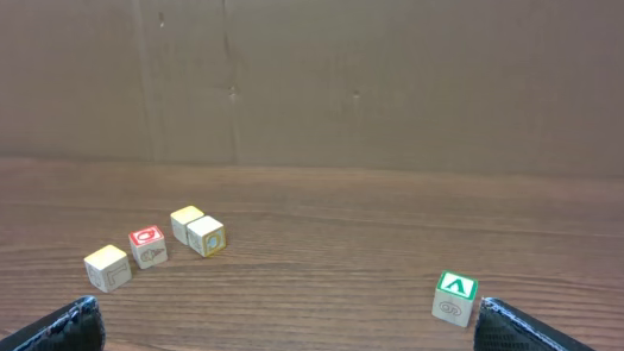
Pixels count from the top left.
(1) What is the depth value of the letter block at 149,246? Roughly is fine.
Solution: 39 centimetres.
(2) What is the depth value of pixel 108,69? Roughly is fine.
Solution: 60 centimetres.
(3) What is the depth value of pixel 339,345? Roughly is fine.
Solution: 32 centimetres.
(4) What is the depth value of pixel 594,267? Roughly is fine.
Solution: 41 centimetres.
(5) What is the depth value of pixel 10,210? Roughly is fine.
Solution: 50 centimetres.
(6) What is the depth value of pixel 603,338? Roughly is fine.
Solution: 33 centimetres.
